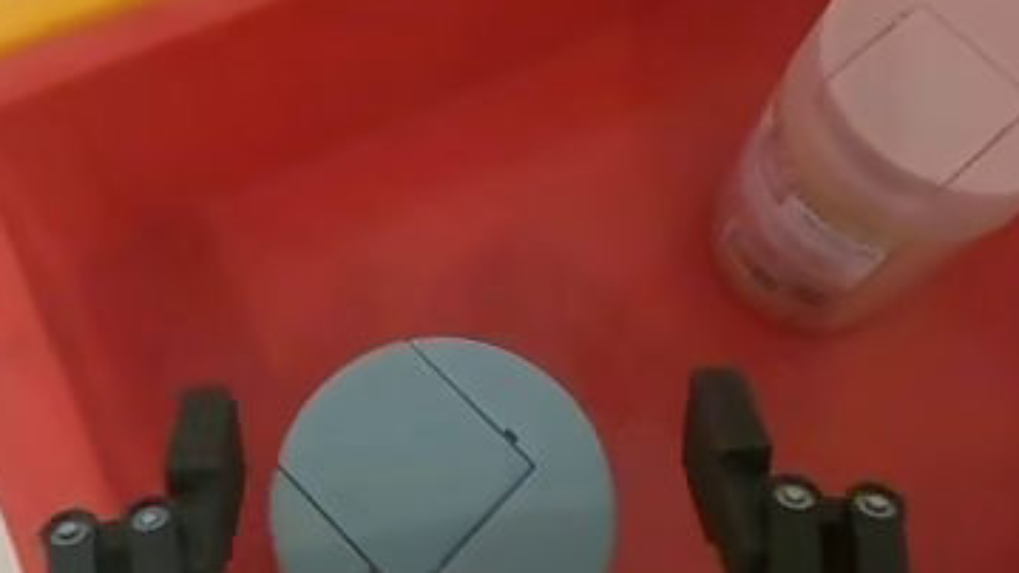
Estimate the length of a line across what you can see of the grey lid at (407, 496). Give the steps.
Real size ≈ 5.1 cm
Edges: (269, 508), (612, 480)
Size in the image = √((612 − 269)² + (508 − 480)²) = 344 px
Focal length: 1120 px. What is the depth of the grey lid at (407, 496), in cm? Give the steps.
Depth = focal length × real size ÷ size in the image = 1120 × 5.1 ÷ 344 = 16.6 cm
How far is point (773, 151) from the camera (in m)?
0.21
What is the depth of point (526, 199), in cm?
26.1
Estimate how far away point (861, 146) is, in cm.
18.7
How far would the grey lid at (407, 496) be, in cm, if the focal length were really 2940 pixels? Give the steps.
Depth = focal length × real size ÷ size in the image = 2940 × 5.1 ÷ 344 = 43.6 cm
